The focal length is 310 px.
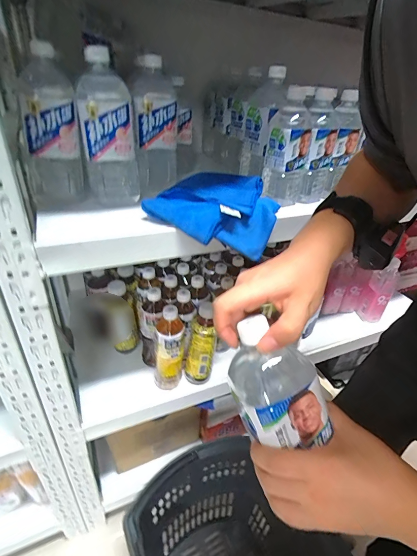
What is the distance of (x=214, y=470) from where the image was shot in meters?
0.741

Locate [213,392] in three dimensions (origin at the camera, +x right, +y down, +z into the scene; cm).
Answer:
(1.3, 27.7, 75.3)

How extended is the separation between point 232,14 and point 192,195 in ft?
1.935

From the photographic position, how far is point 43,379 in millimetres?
532

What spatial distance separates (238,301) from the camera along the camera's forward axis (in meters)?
0.296

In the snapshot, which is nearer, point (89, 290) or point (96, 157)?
point (96, 157)

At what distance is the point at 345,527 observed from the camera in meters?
0.267

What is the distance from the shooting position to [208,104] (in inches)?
32.33

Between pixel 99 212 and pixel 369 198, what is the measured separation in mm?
402

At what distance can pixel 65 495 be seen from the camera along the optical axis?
73.3 centimetres

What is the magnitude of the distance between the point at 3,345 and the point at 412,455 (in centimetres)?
70.6

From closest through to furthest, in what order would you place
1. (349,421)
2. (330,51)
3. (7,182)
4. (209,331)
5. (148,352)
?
(349,421)
(7,182)
(209,331)
(148,352)
(330,51)

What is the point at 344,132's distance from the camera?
573 mm

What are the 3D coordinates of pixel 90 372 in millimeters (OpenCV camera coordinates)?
(-348, 276, 918)

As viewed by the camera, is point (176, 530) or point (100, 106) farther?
point (176, 530)

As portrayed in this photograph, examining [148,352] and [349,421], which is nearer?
[349,421]

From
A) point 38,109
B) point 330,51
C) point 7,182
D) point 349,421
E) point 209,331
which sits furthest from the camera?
point 330,51

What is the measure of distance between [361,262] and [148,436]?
2.438 feet

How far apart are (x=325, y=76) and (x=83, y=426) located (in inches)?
42.19

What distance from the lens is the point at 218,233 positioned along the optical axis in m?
0.483

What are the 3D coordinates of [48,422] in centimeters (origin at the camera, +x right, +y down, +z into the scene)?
(-30.1, 27.3, 59.0)

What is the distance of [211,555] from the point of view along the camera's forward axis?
32.35 inches

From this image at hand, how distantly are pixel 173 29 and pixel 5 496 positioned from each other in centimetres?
114.3
